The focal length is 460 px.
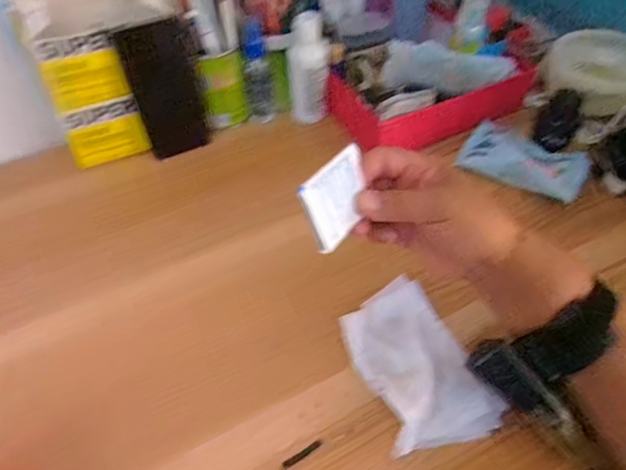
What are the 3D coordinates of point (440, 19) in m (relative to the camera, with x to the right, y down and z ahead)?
(0.171, -0.288, 0.616)

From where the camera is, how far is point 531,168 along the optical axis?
479 millimetres

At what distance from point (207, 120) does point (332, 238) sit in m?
0.325

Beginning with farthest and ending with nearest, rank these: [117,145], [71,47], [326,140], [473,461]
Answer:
[326,140] > [117,145] > [71,47] > [473,461]

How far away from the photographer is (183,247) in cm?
60.7

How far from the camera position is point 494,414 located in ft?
1.112

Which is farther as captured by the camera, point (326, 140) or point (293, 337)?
point (326, 140)

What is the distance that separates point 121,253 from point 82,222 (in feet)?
0.195

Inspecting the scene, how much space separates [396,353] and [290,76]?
1.114 feet

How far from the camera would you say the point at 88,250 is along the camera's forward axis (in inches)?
22.51

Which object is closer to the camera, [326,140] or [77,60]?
[77,60]

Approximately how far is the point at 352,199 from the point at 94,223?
397 millimetres

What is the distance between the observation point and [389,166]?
0.336 m

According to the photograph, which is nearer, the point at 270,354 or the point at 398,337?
the point at 398,337

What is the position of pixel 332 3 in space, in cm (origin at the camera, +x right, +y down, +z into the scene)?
(2.4, -28.9, 57.5)

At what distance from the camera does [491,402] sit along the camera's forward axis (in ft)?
1.115

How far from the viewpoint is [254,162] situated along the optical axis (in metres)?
0.597

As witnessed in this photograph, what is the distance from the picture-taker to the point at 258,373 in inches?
17.60

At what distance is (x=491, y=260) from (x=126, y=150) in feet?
1.361

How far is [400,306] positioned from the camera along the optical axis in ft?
1.336

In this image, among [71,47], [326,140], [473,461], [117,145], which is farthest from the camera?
[326,140]

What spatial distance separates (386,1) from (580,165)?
300mm

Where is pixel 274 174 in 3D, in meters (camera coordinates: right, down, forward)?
(-0.050, -0.080, 0.602)
